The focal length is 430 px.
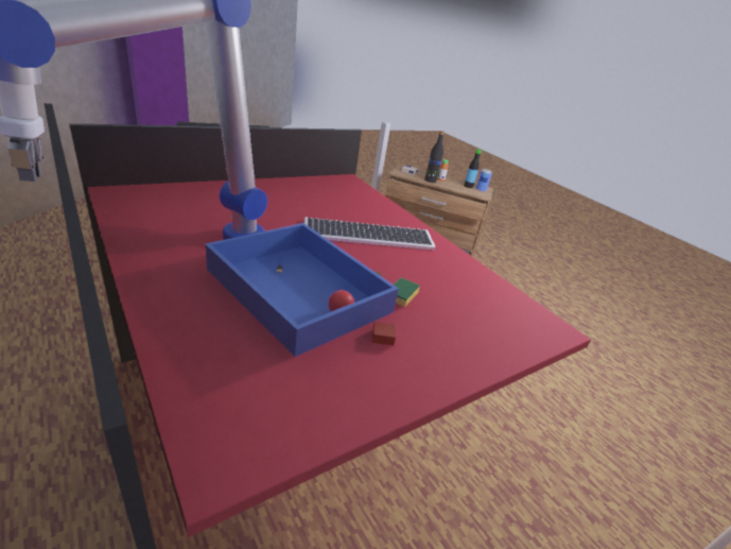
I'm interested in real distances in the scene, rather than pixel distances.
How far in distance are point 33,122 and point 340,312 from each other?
63.0cm

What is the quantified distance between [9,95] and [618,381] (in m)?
2.562

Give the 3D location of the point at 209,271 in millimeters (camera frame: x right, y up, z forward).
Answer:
(-403, 7, 1122)

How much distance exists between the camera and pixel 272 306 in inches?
36.01

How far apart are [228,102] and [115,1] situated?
0.295 metres

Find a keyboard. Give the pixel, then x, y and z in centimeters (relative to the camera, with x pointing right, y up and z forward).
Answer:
(371, 234), at (2.3, 13.2, 142.5)

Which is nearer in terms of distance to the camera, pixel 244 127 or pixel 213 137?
pixel 244 127

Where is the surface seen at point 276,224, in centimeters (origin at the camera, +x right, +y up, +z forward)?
(-29.0, 16.1, 141.6)

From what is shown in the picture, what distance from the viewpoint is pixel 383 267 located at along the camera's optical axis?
1283 millimetres

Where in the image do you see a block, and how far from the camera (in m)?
(383,333), 0.968 m

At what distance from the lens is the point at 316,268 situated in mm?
1214

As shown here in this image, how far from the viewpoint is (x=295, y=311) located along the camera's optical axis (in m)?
1.029

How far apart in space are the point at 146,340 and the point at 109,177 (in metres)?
0.836

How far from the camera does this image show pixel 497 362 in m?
0.979

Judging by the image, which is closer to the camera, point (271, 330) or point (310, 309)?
point (271, 330)

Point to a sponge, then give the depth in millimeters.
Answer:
[405, 291], 1135 millimeters

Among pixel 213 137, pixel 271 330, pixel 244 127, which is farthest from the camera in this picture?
pixel 213 137

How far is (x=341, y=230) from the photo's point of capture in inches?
55.50

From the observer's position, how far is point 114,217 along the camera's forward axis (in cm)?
129.5

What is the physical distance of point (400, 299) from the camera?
111.3 centimetres
